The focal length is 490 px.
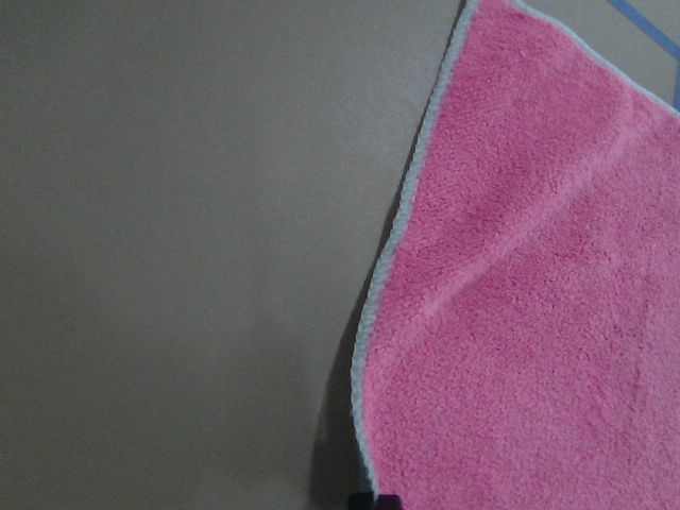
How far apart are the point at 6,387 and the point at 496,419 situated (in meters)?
0.165

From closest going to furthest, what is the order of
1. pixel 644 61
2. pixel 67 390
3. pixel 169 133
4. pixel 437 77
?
1. pixel 67 390
2. pixel 169 133
3. pixel 437 77
4. pixel 644 61

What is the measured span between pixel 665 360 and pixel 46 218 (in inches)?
10.50

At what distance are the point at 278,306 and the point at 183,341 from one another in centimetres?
3.3

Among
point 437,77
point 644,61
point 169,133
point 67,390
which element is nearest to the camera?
point 67,390

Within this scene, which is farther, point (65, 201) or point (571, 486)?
point (571, 486)

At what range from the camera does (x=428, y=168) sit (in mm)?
200

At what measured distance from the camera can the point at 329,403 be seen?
0.170 meters

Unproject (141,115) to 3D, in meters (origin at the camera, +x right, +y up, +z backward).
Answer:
(-0.064, 0.046, -0.159)

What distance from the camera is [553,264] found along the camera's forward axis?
216 millimetres

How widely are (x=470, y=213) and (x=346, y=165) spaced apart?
0.057 m

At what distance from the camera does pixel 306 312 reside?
0.172 m

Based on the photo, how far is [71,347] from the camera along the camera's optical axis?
141mm

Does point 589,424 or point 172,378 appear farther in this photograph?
point 589,424

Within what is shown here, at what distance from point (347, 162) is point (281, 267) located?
49mm

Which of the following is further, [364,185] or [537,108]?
[537,108]

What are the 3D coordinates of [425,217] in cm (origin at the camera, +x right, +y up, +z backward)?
(3.4, 1.6, -19.5)

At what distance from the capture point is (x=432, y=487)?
0.578 feet

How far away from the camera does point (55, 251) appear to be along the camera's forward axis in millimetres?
143

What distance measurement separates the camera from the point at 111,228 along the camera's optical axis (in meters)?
0.150

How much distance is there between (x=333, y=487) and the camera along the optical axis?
16.6 cm

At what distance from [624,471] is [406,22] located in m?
0.216

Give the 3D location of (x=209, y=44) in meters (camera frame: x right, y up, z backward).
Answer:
(-0.045, 0.074, -0.172)
